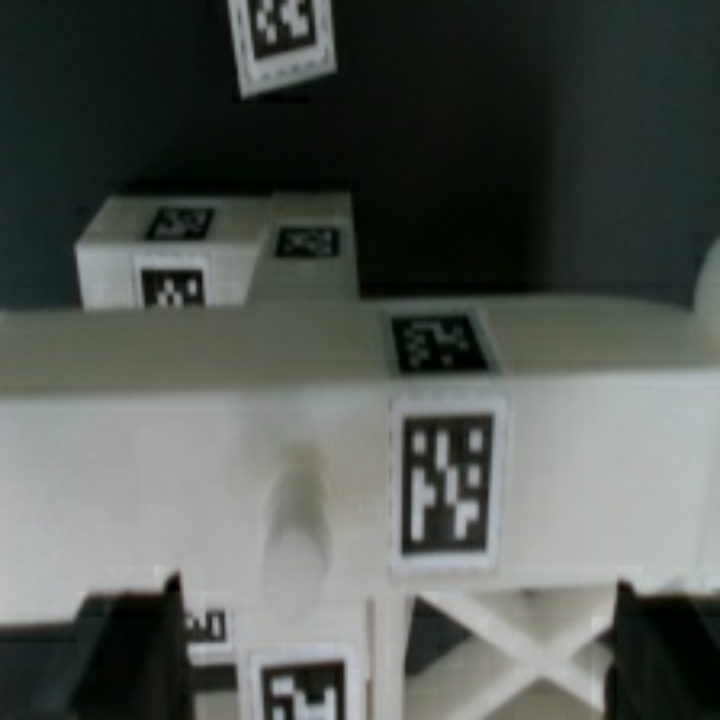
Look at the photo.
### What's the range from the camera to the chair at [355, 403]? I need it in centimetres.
10.4 centimetres or so.

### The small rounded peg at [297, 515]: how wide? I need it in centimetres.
Around 1.1 centimetres across.

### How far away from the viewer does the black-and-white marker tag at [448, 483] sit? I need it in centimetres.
Estimated at 11.0 centimetres.

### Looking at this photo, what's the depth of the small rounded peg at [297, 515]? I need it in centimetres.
It's 9.4 centimetres away.

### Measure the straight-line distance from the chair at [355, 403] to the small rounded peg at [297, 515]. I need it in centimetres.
Close to 1.8 centimetres.

